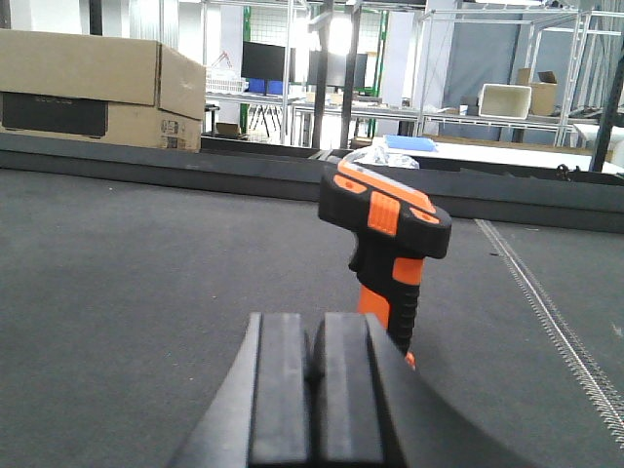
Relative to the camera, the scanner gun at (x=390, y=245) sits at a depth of 34.7cm.
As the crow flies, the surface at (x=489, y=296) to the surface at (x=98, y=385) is 44.3cm.
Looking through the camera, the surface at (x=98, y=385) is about 38.7cm away.
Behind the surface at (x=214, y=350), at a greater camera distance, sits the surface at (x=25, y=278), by 12.1cm.
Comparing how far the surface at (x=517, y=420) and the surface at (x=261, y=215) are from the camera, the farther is the surface at (x=261, y=215).
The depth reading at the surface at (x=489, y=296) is 59.8cm.
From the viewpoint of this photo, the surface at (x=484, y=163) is 188.0cm away.
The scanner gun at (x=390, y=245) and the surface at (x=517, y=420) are 17.5cm apart.
